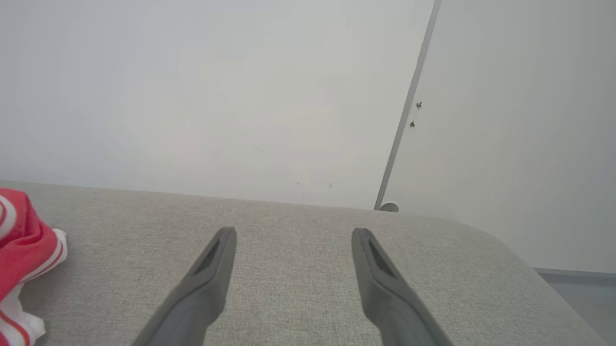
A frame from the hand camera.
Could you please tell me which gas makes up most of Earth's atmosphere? Nitrogen makes up most of Earth's atmosphere, at about 78 percent of dry air.
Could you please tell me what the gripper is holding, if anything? The gripper's fingers are open and don't appear to be holding anything.
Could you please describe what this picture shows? Two dark gripper fingers reach over a grey-brown surface with a red and white fabric item at the left edge and pale, plain panels or walls behind.
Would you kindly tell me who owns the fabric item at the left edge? I'm sorry, but I can't tell who owns it from the photo.
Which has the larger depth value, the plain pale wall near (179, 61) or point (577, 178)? Point (577, 178).
